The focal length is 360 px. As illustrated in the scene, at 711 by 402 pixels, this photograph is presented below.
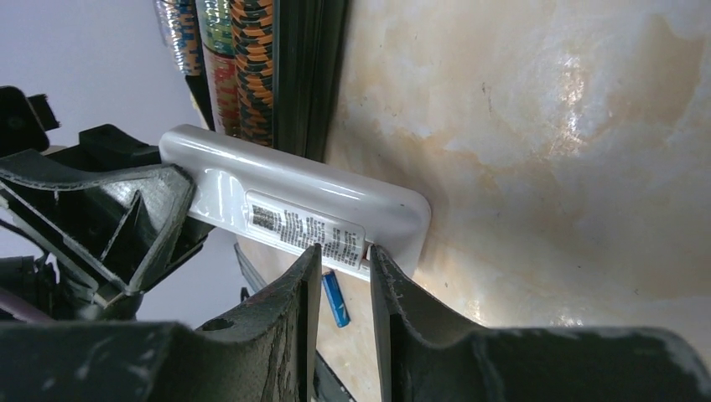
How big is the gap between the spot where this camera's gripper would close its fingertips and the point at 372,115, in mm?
64

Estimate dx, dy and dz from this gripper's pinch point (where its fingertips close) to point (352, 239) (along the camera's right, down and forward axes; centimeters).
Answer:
(0.3, -0.5, 0.6)

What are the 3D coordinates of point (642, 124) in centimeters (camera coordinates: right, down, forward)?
(6.2, -1.7, 7.7)

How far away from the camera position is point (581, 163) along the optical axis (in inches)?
3.58

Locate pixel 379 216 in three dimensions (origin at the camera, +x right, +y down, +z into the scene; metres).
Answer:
(0.010, 0.005, 0.146)

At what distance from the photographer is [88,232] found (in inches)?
7.67

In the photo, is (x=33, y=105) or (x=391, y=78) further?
(x=33, y=105)

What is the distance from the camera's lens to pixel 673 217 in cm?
7.7

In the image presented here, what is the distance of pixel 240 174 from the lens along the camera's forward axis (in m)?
0.166

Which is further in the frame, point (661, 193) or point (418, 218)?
point (418, 218)

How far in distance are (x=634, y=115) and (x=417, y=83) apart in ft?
0.239

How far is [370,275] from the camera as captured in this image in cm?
15.1

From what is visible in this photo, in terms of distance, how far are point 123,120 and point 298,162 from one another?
0.614 m

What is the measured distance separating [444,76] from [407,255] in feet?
0.231

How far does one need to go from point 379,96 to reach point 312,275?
0.084 m

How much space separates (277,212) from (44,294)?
200mm

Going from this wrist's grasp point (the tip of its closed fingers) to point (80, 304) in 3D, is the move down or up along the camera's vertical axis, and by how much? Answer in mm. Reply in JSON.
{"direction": "down", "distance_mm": 50}

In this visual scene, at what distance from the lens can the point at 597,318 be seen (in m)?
0.100

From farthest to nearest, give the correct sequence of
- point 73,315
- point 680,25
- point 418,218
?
point 73,315 > point 418,218 > point 680,25

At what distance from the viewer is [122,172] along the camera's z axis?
0.175 metres

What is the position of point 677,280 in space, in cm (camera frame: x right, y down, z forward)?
(7.2, 1.7, 8.1)

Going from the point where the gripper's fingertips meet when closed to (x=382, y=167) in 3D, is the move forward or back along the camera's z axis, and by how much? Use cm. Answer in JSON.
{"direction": "forward", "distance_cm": 2.5}

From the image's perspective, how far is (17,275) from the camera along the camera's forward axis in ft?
0.765

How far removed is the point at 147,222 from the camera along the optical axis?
0.182m

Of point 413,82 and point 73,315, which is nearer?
point 413,82

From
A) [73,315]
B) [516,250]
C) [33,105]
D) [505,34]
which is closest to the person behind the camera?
[505,34]

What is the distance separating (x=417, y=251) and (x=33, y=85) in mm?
699
